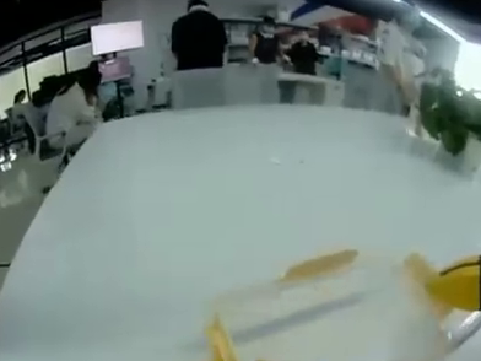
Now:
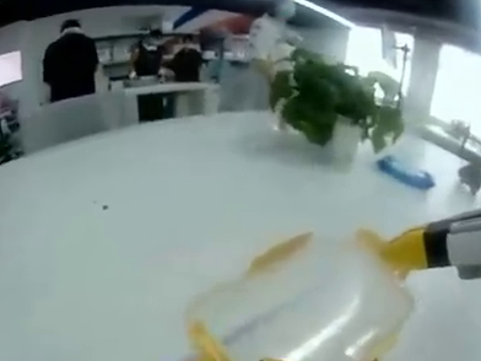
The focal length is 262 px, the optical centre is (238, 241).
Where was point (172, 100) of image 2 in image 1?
[293, 88]
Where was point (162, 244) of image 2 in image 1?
[364, 200]
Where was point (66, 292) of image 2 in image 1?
[294, 218]
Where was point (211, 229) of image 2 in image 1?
[395, 198]
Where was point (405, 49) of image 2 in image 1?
out of view
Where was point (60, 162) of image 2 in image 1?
[223, 122]
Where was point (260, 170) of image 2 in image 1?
[412, 164]
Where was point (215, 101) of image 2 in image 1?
[337, 96]
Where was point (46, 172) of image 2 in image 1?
[211, 127]
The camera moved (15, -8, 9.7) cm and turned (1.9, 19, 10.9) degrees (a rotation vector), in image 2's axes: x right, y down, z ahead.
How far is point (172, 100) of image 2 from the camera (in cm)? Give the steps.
Match in image 1: (293, 88)
Lens distortion: too large to triangulate
Depth by eye ≈ 246.8 cm
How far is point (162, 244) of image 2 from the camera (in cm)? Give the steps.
Match in image 1: (364, 200)
Lens distortion: too large to triangulate
Depth by eye ≈ 32.8 cm
